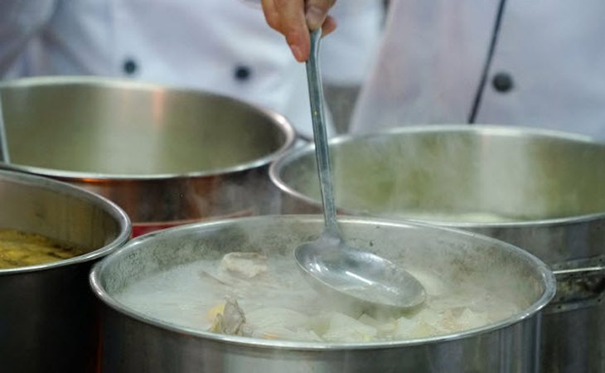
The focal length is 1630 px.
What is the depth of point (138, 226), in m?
1.685
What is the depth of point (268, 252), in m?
1.567
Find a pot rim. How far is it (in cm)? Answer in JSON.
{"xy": [291, 344], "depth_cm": 123.4}
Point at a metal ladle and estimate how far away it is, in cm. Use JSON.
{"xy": [331, 248], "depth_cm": 153.5}
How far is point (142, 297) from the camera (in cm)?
145.4
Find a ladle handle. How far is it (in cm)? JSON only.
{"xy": [320, 134], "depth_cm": 160.3}
